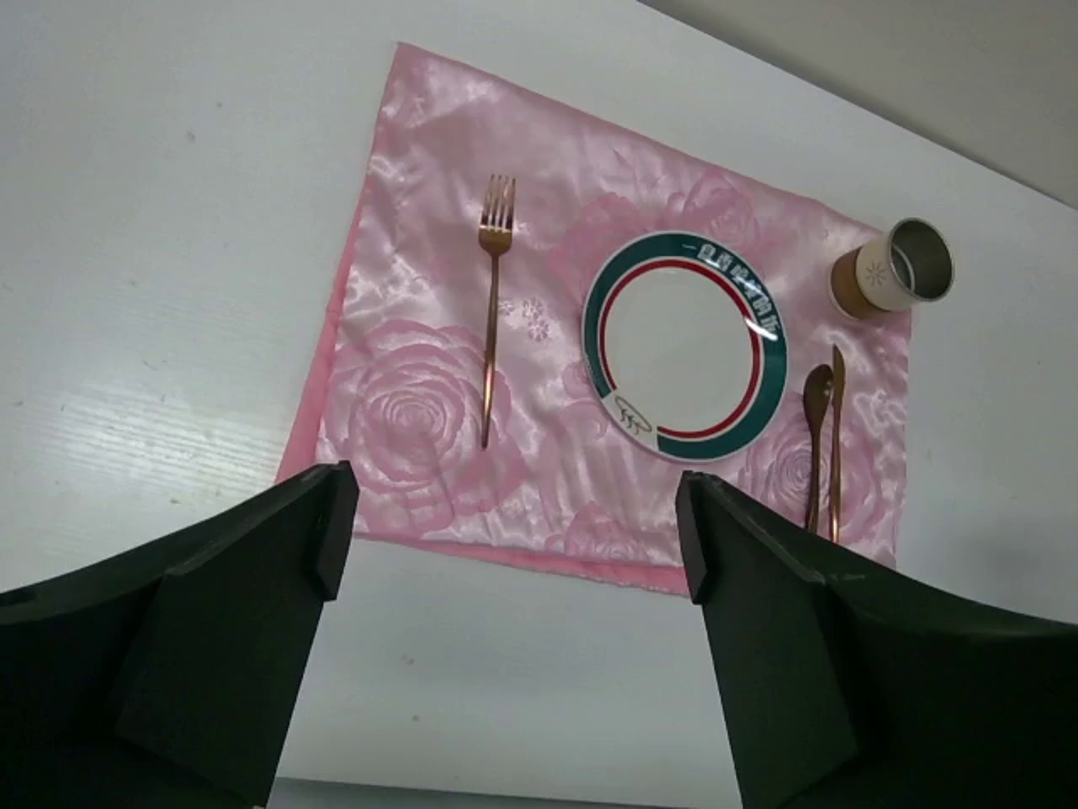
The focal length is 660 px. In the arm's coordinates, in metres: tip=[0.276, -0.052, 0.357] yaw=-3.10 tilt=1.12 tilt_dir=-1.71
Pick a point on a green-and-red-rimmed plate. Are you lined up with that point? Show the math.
Green-and-red-rimmed plate: at (683, 341)
Spot straight below the gripper: (361, 527)
Gap right in the image ≈ 0.260 m
Gap up in the image ≈ 0.163 m
Image right, in the arm's axes = (cos(yaw), sin(yaw)) = (cos(-3.10), sin(-3.10)) = (-0.999, -0.042)
Image up, in the arm's axes = (-sin(yaw), cos(yaw)) = (0.042, -0.999)
Move = gap right × image right + gap up × image up = 0.260 × (-0.999, -0.042) + 0.163 × (0.042, -0.999) = (-0.253, -0.174) m
New position = tip + move = (0.276, -0.052) + (-0.253, -0.174) = (0.023, -0.226) m
Length of the move = √((-0.253)² + (-0.174)²) = 0.307 m
Lined up (within 0.02 m)? 0.307 ≥ 0.02, so no
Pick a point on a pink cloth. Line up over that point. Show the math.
Pink cloth: at (563, 496)
Spot straight below the gripper: (361, 527)
Gap right in the image ≈ 0.149 m
Gap up in the image ≈ 0.026 m
Image right, in the arm's axes = (cos(yaw), sin(yaw)) = (cos(-3.10), sin(-3.10)) = (-0.999, -0.042)
Image up, in the arm's axes = (-sin(yaw), cos(yaw)) = (0.042, -0.999)
Move = gap right × image right + gap up × image up = 0.149 × (-0.999, -0.042) + 0.026 × (0.042, -0.999) = (-0.148, -0.032) m
New position = tip + move = (0.276, -0.052) + (-0.148, -0.032) = (0.128, -0.084) m
Length of the move = √((-0.148)² + (-0.032)²) = 0.151 m
Lined up to begin with (within 0.02 m)? 0.151 ≥ 0.02, so no
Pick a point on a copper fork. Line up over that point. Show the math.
Copper fork: at (496, 219)
Spot straight below the gripper: (361, 527)
Gap right in the image ≈ 0.089 m
Gap up in the image ≈ 0.244 m
Image right, in the arm's axes = (cos(yaw), sin(yaw)) = (cos(-3.10), sin(-3.10)) = (-0.999, -0.042)
Image up, in the arm's axes = (-sin(yaw), cos(yaw)) = (0.042, -0.999)
Move = gap right × image right + gap up × image up = 0.089 × (-0.999, -0.042) + 0.244 × (0.042, -0.999) = (-0.079, -0.247) m
New position = tip + move = (0.276, -0.052) + (-0.079, -0.247) = (0.197, -0.299) m
Length of the move = √((-0.079)² + (-0.247)²) = 0.259 m
Lined up to begin with (within 0.02 m)? 0.259 ≥ 0.02, so no
